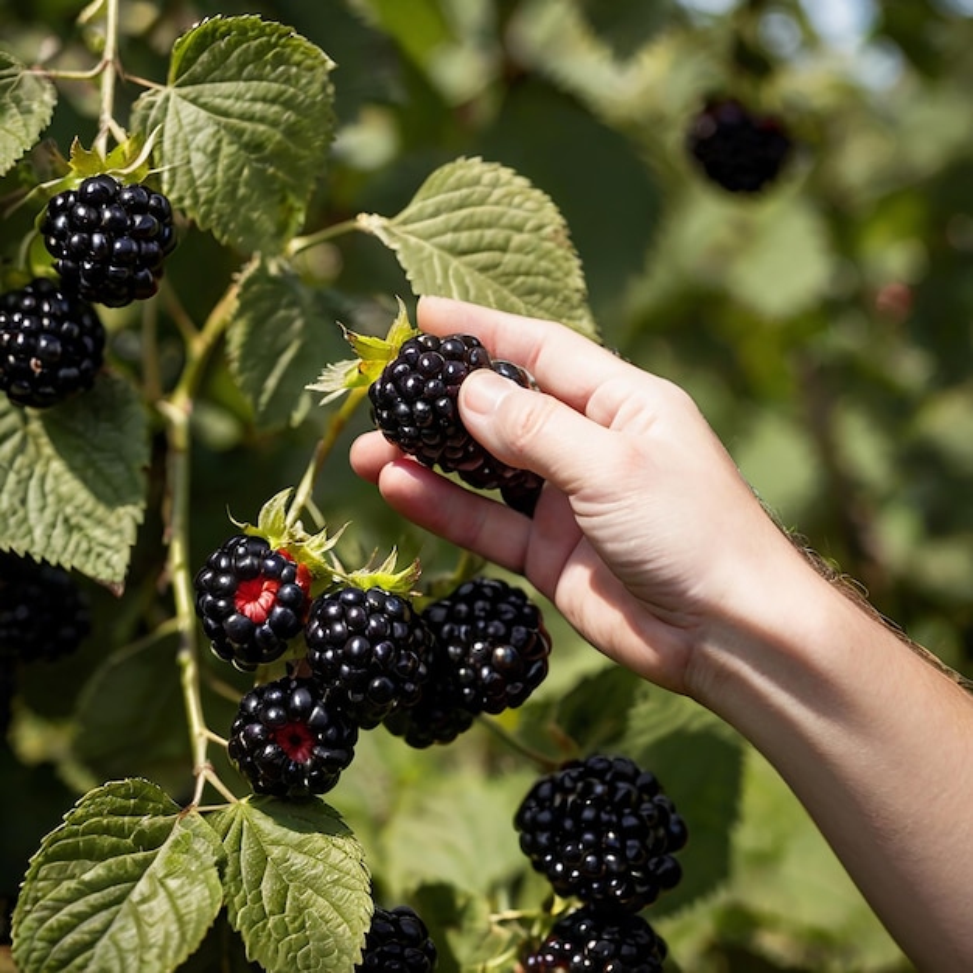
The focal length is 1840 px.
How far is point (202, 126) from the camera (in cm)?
58.6
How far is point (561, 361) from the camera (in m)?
0.604
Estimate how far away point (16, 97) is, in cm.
57.0
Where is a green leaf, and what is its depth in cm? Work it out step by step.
Position in the image: (488, 243)
Edge pixels: (361, 215), (585, 289)
Size in the image = √((585 − 361)² + (289 − 215)²) = 236 px
Real size ≈ 8.0 cm
Depth = focal length × real size ÷ size in the image = 1840 × 8.0 ÷ 236 = 62.4 cm
